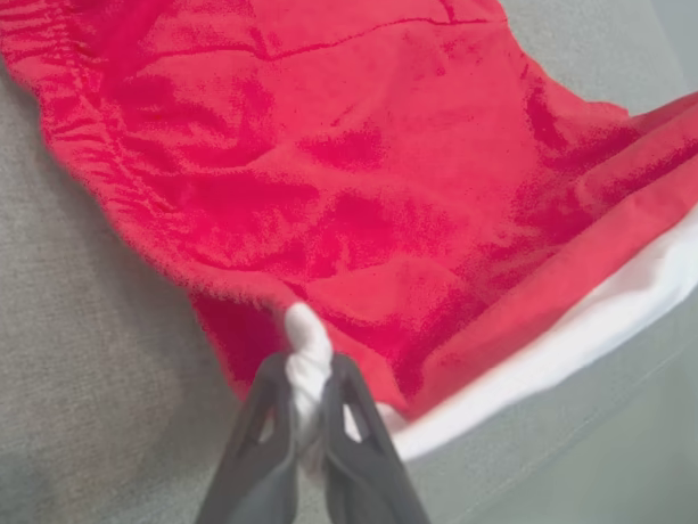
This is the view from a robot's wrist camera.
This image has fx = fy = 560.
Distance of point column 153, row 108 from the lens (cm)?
It's 14.9 cm away.
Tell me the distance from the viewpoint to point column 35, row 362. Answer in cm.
About 12.8 cm.
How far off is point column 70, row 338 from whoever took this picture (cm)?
Roughly 13.5 cm from the viewpoint.
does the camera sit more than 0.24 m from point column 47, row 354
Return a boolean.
false
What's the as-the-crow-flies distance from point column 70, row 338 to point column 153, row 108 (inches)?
Straight line: 2.5 in.
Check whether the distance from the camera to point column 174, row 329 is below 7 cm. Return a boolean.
false
